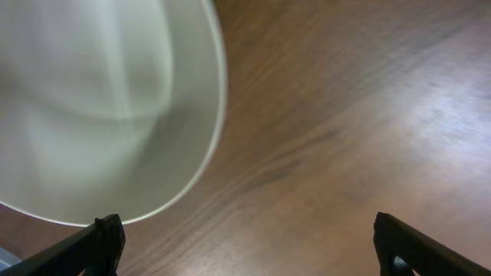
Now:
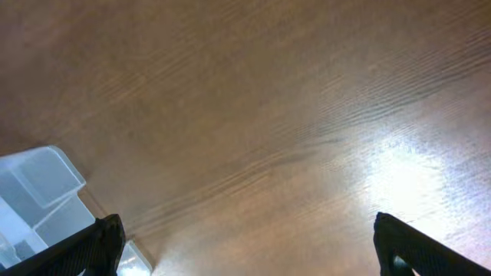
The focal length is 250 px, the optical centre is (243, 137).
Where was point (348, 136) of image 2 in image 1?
[345, 125]
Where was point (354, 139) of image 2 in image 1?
[357, 126]
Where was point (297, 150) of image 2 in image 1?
[268, 165]
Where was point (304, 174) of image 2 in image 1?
[290, 196]
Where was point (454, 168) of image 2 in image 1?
out of view
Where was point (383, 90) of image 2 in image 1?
[388, 28]
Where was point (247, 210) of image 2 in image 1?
[227, 256]
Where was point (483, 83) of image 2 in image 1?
out of view
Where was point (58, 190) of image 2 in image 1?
out of view
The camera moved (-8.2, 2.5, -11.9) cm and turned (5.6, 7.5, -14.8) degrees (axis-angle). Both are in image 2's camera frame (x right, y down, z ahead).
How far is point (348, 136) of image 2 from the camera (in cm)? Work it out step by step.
Match in image 1: (345, 125)
Lens distortion: small
Without the rotation = (345, 125) rotated by (-5.6, -7.5, 14.8) degrees = (306, 171)
Disparity in x = 306 - 348 = -42 px
Pixels from centre = 306 - 243 = 63 px
Depth = (focal length * move right - pixels from centre * move ahead) / disparity = (250 * (-8.2) - 63 * (-11.9)) / (-42) = (-2050 - (-749.7)) / (-42) = -1300.3 / (-42) = 31.0 cm
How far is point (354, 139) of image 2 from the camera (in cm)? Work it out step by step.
Match in image 1: (357, 126)
Lens distortion: small
Without the rotation = (357, 126) rotated by (-5.6, -7.5, 14.8) degrees = (316, 174)
Disparity in x = 316 - 354 = -38 px
Pixels from centre = 316 - 243 = 73 px
Depth = (focal length * move right - pixels from centre * move ahead) / disparity = (250 * (-8.2) - 73 * (-11.9)) / (-38) = (-2050 - (-868.7)) / (-38) = -1181.3 / (-38) = 31.1 cm
